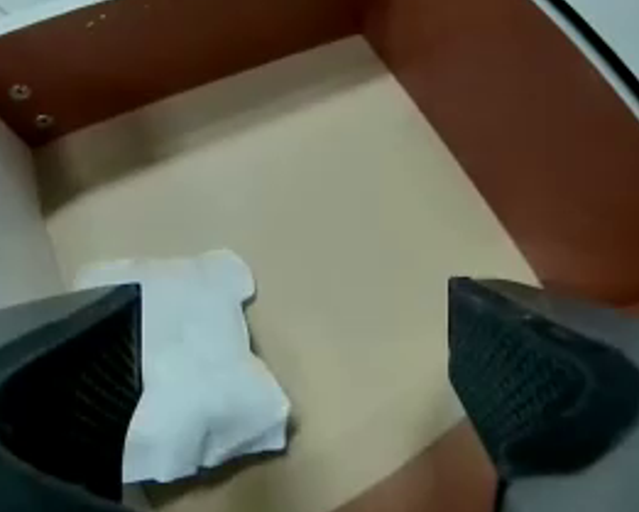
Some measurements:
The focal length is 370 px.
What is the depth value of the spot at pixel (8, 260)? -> 6.1 inches.
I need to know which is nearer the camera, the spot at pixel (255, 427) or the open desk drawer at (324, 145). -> The spot at pixel (255, 427).
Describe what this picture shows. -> Two dark gripper fingers reach over an open drawer-like compartment with reddish-brown sides and a beige bottom, where a crumpled white item lies on the left.
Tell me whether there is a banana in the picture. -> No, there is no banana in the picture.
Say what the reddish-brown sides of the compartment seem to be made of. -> They seem to be made of wood or a wood-like board.
